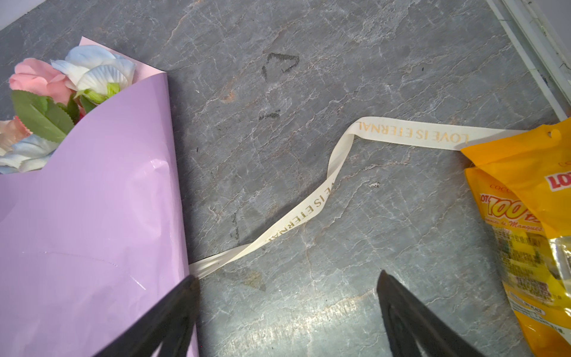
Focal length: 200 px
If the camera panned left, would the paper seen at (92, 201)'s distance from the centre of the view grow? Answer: No
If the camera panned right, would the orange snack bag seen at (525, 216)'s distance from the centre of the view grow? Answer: No
